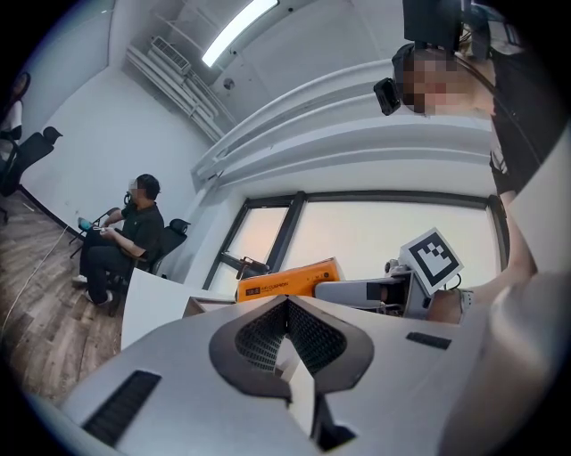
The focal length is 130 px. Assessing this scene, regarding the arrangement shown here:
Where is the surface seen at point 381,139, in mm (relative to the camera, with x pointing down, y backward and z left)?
(-646, -749, -692)

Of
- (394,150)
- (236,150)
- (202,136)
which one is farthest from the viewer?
(202,136)

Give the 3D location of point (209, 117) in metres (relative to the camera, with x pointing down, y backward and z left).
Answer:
(-1.974, -1.787, 1.357)

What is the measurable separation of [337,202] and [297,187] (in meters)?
0.417

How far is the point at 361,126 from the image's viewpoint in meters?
0.764

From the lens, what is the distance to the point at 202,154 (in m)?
2.243

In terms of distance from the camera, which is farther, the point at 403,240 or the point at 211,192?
the point at 211,192

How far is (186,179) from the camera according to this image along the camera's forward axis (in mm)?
2099

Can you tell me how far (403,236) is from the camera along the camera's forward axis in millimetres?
750

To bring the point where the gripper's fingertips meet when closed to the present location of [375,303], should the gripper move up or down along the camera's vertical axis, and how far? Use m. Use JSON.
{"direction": "down", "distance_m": 0.033}

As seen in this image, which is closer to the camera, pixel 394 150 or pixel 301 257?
pixel 394 150

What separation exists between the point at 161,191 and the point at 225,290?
200.0 cm

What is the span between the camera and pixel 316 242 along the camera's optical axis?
3.655ft

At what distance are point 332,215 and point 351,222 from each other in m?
0.192

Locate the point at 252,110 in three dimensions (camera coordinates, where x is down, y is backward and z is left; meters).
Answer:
(-2.049, -1.871, 0.573)

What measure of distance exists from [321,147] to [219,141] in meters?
1.169

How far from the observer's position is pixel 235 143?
7.628 feet

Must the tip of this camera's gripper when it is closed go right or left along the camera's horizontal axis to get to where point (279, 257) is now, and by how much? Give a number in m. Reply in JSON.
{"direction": "left", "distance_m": 0.062}

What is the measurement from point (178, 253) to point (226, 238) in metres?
1.102

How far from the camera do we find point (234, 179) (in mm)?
1970

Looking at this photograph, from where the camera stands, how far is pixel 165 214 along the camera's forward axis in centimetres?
188.0

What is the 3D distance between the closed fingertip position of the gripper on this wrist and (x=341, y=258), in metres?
0.934

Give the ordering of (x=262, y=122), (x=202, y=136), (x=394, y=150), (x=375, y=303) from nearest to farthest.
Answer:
(x=375, y=303)
(x=394, y=150)
(x=262, y=122)
(x=202, y=136)

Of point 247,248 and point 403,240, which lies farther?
point 247,248

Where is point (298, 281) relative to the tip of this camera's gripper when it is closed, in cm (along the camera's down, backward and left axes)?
(1.7, -5.8, -0.8)

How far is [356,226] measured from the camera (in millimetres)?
983

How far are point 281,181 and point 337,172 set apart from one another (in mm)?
566
